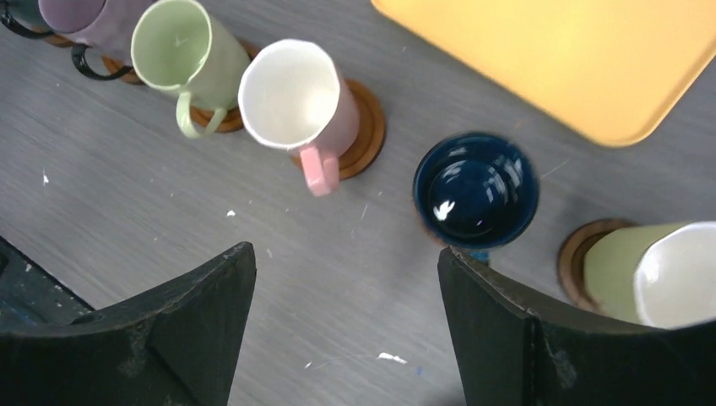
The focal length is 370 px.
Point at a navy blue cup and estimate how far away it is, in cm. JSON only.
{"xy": [475, 182], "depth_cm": 33.4}
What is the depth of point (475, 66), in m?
0.359
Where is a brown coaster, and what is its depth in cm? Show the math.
Position in the image: (359, 156)
Edge pixels: (360, 172), (367, 89)
Size in pixels = √((367 - 360)² + (172 - 89)²) = 83 px
Actual size ≈ 8.6 cm
Distance = focal length × actual size / size in pixels = 370 × 8.6 / 83 = 38.3 cm
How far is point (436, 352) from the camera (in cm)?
35.4
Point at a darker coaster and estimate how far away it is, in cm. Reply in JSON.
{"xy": [112, 65], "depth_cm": 45.0}
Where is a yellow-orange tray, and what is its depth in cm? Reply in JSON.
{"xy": [600, 59], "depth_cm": 33.5}
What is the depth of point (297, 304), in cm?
38.9
